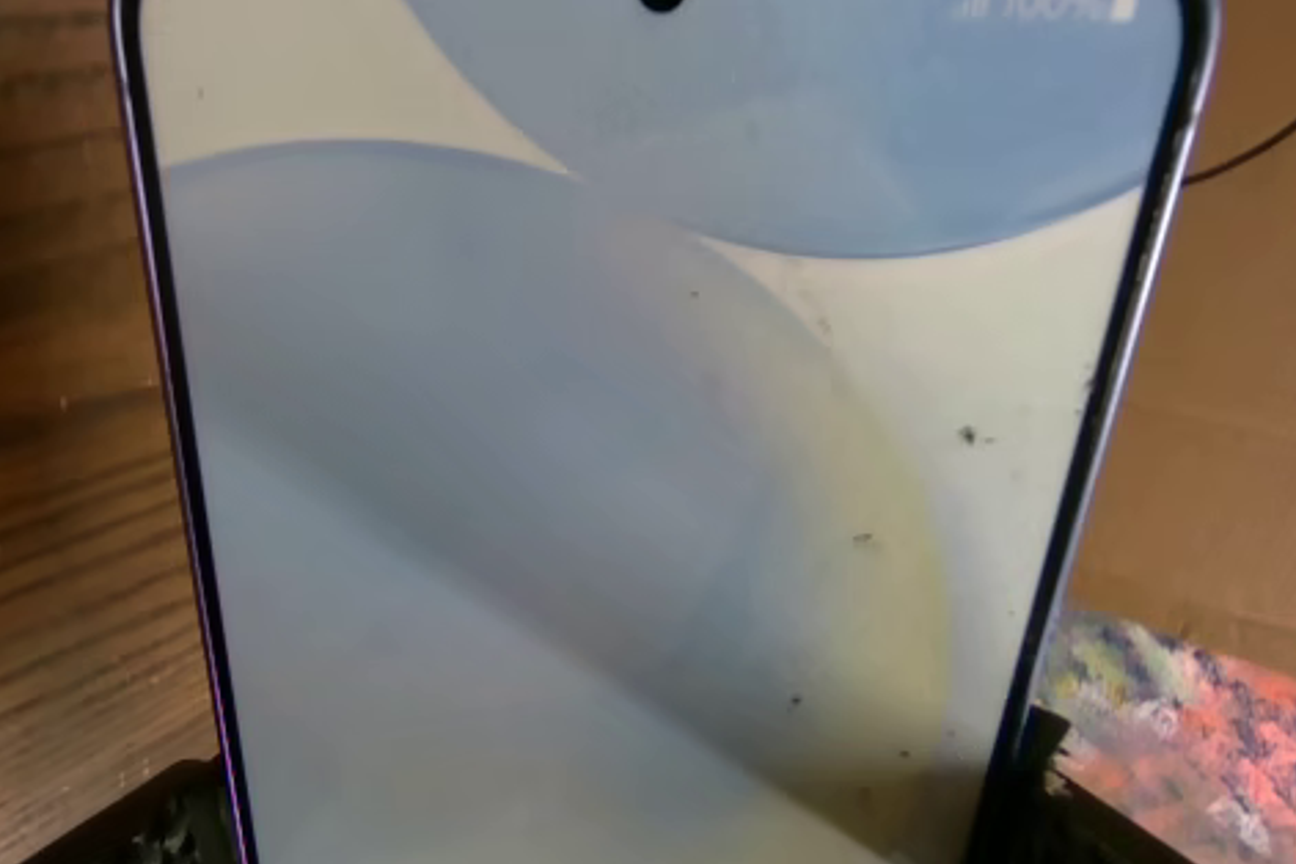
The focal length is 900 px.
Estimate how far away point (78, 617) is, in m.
0.128
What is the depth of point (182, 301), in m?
0.069
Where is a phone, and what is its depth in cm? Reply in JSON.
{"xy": [650, 273], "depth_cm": 6.9}
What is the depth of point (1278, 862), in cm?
93.8
